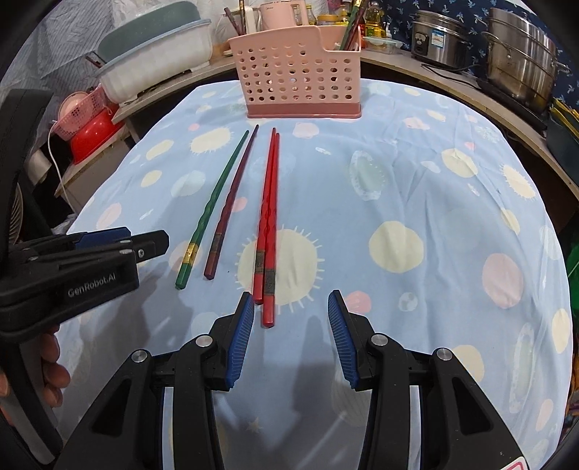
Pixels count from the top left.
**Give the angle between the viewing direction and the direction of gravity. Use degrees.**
37

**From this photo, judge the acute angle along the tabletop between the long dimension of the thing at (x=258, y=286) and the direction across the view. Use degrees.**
90

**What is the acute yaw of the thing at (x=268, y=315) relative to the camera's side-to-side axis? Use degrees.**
88

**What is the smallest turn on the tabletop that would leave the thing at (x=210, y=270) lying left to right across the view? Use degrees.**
75

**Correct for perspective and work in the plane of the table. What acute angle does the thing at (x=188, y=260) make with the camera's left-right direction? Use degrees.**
68

